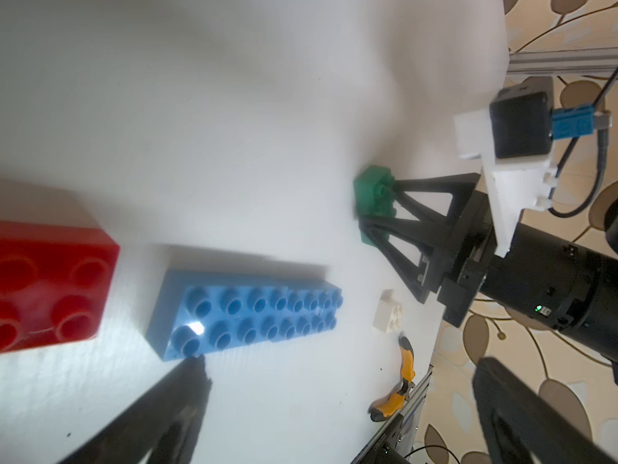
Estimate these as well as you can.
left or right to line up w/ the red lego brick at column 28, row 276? left
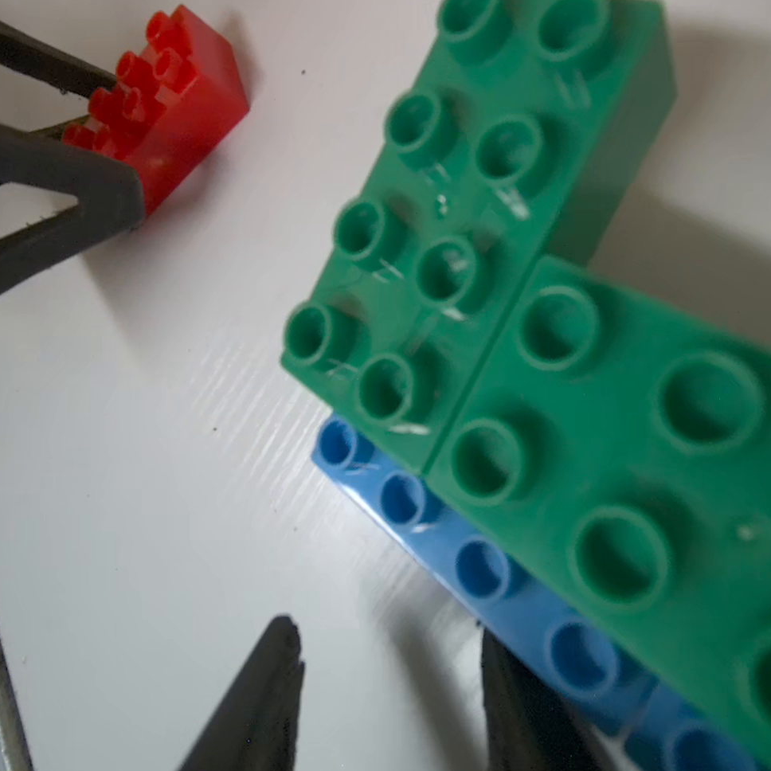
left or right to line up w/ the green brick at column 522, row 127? right
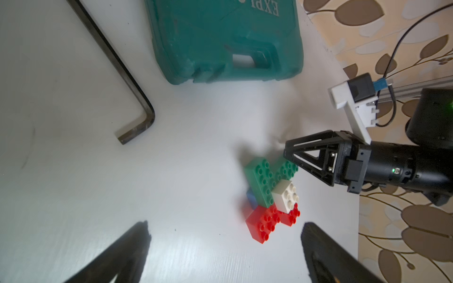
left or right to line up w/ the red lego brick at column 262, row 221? right
